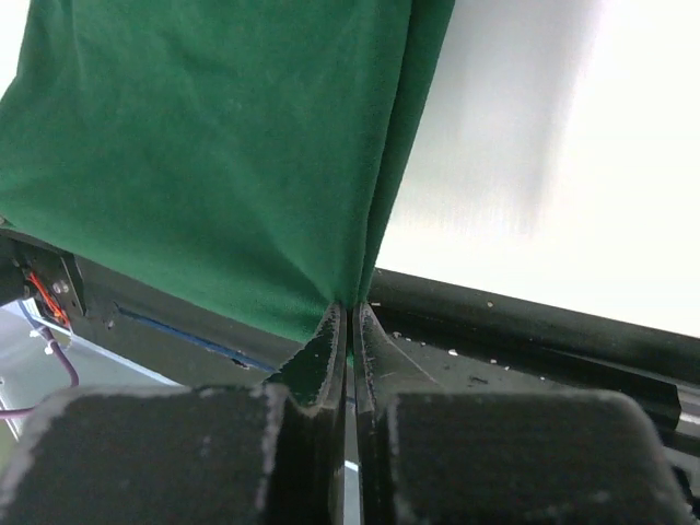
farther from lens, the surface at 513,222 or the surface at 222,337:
The surface at 222,337.
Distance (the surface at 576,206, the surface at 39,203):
11.4 in.
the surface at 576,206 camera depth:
6.9 in.
